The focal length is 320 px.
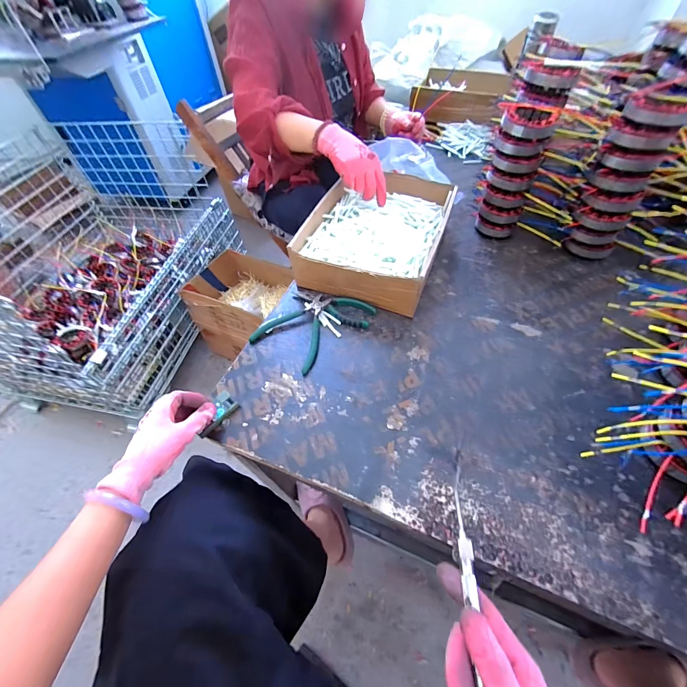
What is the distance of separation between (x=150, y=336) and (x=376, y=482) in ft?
2.800

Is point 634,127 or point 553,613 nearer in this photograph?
point 634,127

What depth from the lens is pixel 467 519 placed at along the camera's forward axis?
37.7cm

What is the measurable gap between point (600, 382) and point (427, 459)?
298 mm

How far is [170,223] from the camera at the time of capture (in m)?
1.337

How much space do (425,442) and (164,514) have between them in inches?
13.19

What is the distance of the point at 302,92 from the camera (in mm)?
760

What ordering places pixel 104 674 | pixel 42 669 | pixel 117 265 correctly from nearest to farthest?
pixel 42 669 → pixel 104 674 → pixel 117 265

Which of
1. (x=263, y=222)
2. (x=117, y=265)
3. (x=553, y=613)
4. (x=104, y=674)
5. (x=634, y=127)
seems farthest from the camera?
(x=117, y=265)

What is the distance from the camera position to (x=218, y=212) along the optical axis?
3.915 ft

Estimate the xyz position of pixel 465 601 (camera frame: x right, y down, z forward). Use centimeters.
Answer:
(10.0, 21.0, 25.9)

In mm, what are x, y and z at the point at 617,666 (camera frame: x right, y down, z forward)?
(448, 527, 519)

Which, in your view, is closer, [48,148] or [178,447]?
[178,447]

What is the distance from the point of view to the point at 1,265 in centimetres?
106.9

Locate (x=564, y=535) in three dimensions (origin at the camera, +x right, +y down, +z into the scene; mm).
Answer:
(252, 218, 362)

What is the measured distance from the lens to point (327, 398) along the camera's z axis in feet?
1.563

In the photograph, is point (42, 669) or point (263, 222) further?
point (263, 222)

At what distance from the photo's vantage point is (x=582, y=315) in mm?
559

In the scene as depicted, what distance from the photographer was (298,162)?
2.200 ft

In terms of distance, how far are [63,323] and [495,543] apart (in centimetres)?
140.0

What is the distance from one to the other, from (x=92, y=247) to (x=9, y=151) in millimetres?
388

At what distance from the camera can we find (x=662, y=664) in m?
0.468

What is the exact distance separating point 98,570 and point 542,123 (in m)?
0.841
